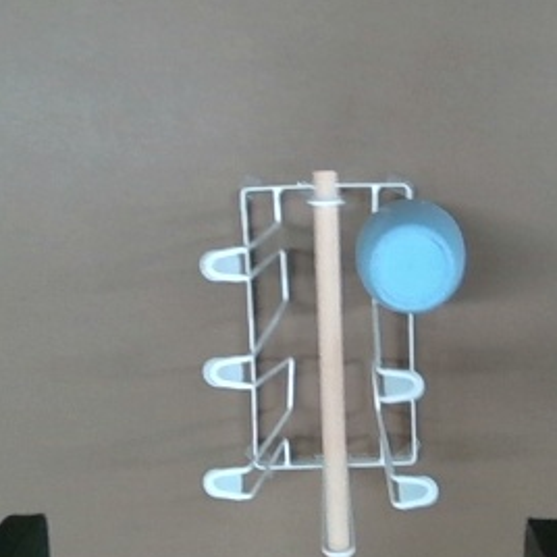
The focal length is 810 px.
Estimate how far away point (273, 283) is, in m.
0.649
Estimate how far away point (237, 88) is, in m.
0.631
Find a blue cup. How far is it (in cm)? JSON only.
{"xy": [410, 242], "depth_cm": 49.1}
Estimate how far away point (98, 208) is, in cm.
64.2
